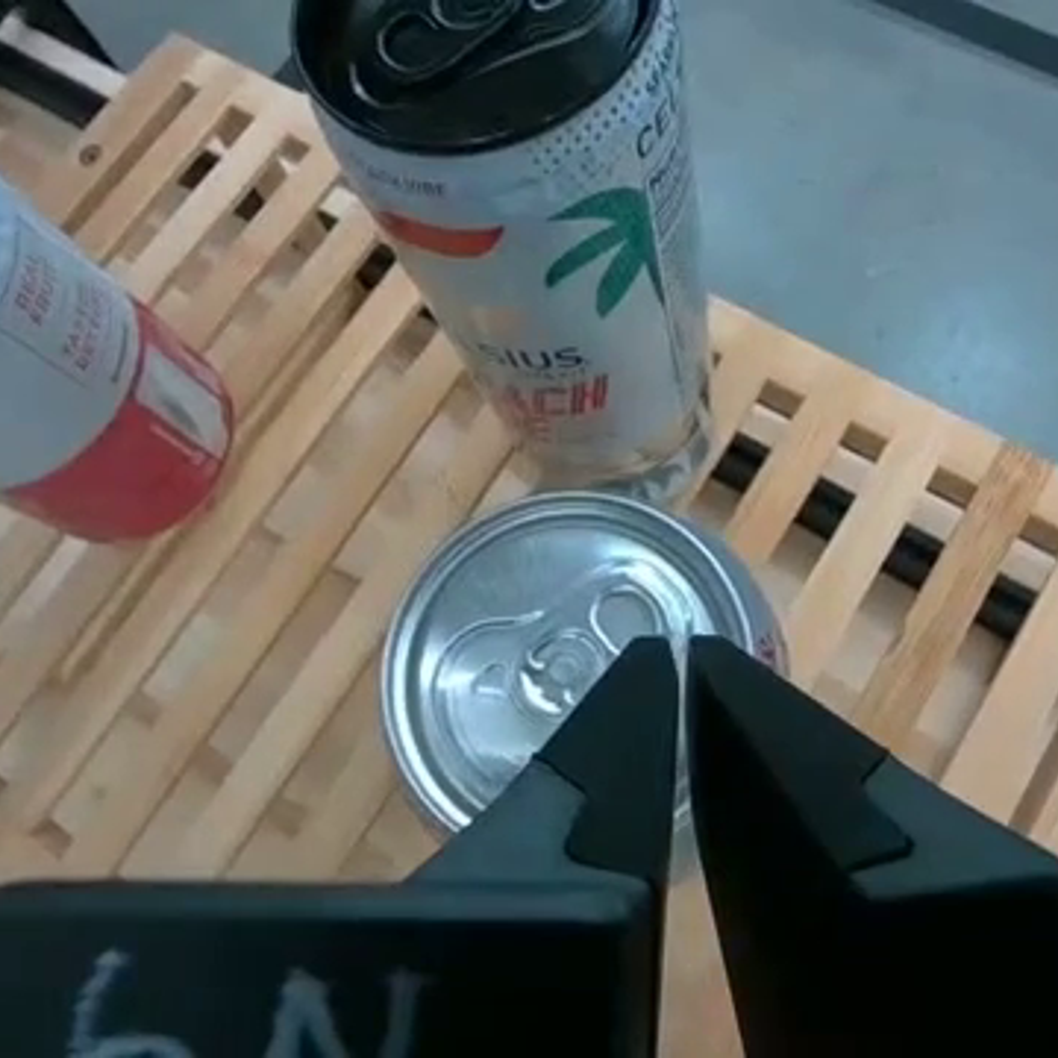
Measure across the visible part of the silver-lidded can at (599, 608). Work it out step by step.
Real span ≈ 5.4 cm
Endpoints: (387, 713), (725, 547)
Span in pixels = √((725 − 387)² + (713 − 547)²) = 377 px
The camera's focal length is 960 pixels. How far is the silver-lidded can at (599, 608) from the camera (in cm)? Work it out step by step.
Distance = focal length × real span ÷ span in pixels = 960 × 5.4 ÷ 377 = 13.8 cm
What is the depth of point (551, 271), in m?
0.151
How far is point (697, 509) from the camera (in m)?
0.277
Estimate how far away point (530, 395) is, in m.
0.195
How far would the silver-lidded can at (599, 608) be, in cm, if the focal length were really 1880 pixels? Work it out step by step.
Distance = focal length × real span ÷ span in pixels = 1880 × 5.4 ÷ 377 = 26.9 cm
